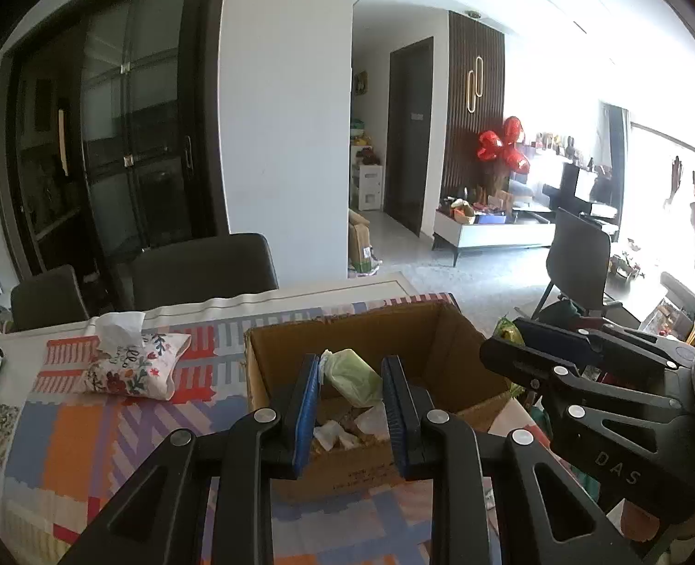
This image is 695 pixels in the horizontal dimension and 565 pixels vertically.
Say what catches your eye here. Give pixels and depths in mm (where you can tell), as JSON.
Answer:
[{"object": "tablecloth", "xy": [77, 439]}, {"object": "pale green snack pack", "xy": [354, 374], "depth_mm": 113}, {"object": "open cardboard box", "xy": [437, 337], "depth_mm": 344}, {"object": "floral tissue pouch", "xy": [132, 371], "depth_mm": 319}]

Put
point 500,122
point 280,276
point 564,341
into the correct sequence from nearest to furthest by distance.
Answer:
point 564,341 < point 280,276 < point 500,122

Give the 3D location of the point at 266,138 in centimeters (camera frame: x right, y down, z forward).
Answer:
(-35.2, -63.2, 109.2)

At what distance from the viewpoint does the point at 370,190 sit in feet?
11.380

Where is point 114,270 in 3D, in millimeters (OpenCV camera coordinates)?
(-1315, -81, 1203)

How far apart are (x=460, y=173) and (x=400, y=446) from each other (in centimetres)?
263.3

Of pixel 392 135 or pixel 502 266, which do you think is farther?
pixel 392 135

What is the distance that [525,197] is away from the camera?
2560 millimetres

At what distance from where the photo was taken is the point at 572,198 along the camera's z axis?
248.9 cm

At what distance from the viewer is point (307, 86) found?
1.023 m

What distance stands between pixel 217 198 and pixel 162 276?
0.700 m

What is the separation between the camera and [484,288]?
2.012m

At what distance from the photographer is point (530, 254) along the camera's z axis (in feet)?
8.511

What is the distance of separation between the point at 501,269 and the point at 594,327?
206.6cm

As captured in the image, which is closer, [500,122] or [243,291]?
[243,291]

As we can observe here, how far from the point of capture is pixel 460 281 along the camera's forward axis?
6.847ft

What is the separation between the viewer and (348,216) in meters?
1.560

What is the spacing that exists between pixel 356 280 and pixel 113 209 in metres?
1.352
